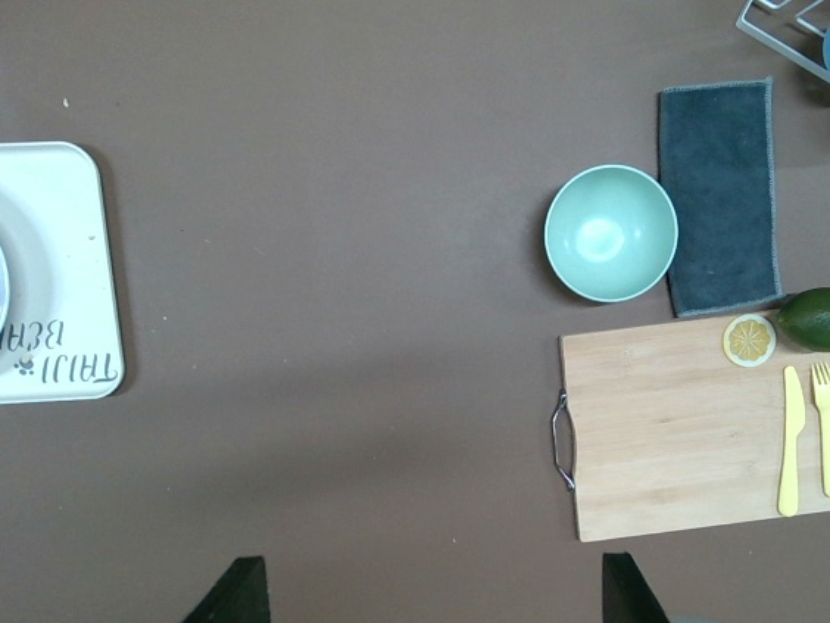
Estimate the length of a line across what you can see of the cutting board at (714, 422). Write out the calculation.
Actual span ≈ 23.4 cm
Edges: (702, 319), (726, 522)
Span in the image = √((726 − 702)² + (522 − 319)²) = 204 px
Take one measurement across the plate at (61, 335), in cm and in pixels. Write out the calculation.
Actual span ≈ 26.6 cm
Edges: (62, 142), (62, 399)
Span in the image = 399 − 142 = 257 px
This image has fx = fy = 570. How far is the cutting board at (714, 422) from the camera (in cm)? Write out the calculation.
Distance = focal length × actual span / span in the image = 570 × 23.4 / 204 = 65.4 cm
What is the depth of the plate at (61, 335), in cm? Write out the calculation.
Distance = focal length × actual span / span in the image = 570 × 26.6 / 257 = 59.0 cm
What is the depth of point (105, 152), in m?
0.58
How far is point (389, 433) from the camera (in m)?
0.62
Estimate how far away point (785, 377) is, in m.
0.62
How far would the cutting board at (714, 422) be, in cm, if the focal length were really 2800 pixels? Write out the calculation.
Distance = focal length × actual span / span in the image = 2800 × 23.4 / 204 = 321.2 cm
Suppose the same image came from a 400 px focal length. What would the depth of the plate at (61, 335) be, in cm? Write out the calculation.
Distance = focal length × actual span / span in the image = 400 × 26.6 / 257 = 41.4 cm
